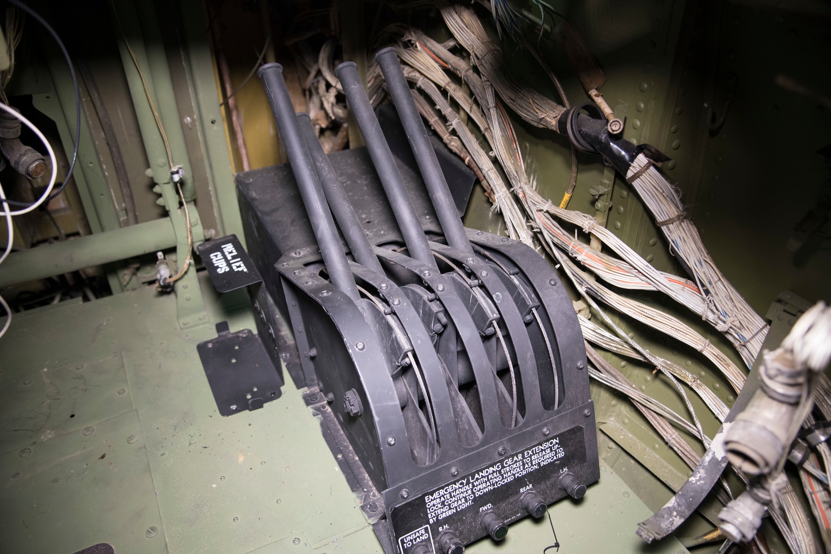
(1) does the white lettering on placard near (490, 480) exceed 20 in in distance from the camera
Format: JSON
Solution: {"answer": true}
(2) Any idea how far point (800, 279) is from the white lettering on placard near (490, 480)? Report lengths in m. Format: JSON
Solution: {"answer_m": 0.380}
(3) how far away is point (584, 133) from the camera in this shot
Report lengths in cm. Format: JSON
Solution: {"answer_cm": 85.8}
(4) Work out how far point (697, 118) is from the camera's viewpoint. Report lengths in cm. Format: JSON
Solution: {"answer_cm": 79.1}
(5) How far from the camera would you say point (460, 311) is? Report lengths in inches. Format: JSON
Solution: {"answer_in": 32.5}
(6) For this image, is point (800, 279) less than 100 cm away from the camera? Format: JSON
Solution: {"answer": true}
